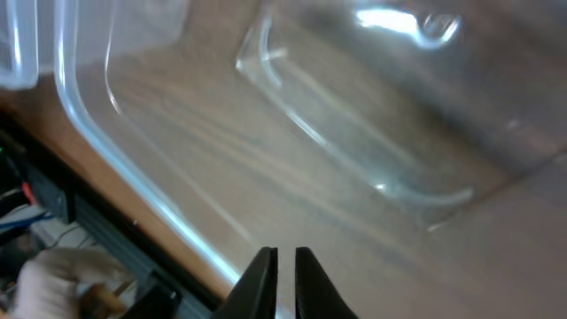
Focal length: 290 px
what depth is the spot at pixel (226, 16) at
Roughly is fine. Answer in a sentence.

It's about 18 centimetres away.

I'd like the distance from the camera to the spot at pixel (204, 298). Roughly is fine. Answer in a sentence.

The spot at pixel (204, 298) sits about 31 centimetres away.

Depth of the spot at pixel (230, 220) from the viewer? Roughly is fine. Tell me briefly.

25 centimetres or so.

